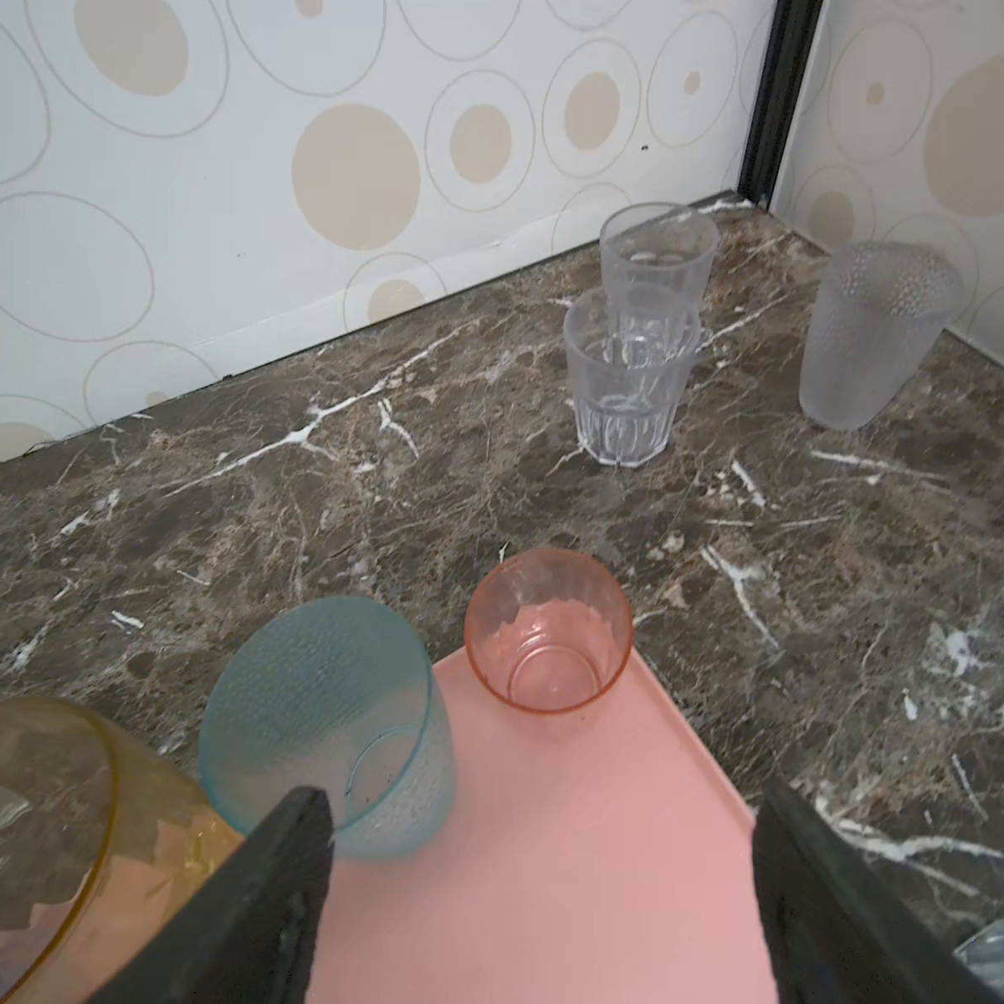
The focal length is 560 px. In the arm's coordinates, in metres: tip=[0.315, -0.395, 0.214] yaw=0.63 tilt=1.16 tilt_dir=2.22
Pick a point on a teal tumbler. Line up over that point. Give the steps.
Teal tumbler: pixel (324, 713)
Going straight down, the gripper lands at: (550, 935)
Offset right in the picture ≈ -0.076 m
Offset up in the picture ≈ 0.053 m
Picture right, in the arm's axes = (cos(yaw), sin(yaw)) = (cos(0.63), sin(0.63)) = (0.808, 0.589)
Picture up, in the arm's axes = (-sin(yaw), cos(yaw)) = (-0.589, 0.808)
Move = offset right × picture right + offset up × picture up = -0.076 × (0.808, 0.589) + 0.053 × (-0.589, 0.808) = (-0.093, -0.002) m
Target = tip + move = (0.315, -0.395) + (-0.093, -0.002) = (0.222, -0.397) m
Length of the move = √((-0.093)² + (-0.002)²) = 0.093 m
Lined up already (within 0.02 m)? 0.093 ≥ 0.02, so no
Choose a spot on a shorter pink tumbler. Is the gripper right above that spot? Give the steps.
Shorter pink tumbler: pixel (586, 642)
Going straight down, the gripper lands at: (550, 935)
Offset right in the picture ≈ 0.023 m
Offset up in the picture ≈ 0.123 m
Picture right, in the arm's axes = (cos(yaw), sin(yaw)) = (cos(0.63), sin(0.63)) = (0.808, 0.589)
Picture up, in the arm's axes = (-sin(yaw), cos(yaw)) = (-0.589, 0.808)
Move = offset right × picture right + offset up × picture up = 0.023 × (0.808, 0.589) + 0.123 × (-0.589, 0.808) = (-0.054, 0.113) m
Target = tip + move = (0.315, -0.395) + (-0.054, 0.113) = (0.261, -0.282) m
Length of the move = √((-0.054)² + 0.113²) = 0.125 m
Lined up (within 0.02 m)? 0.125 ≥ 0.02, so no
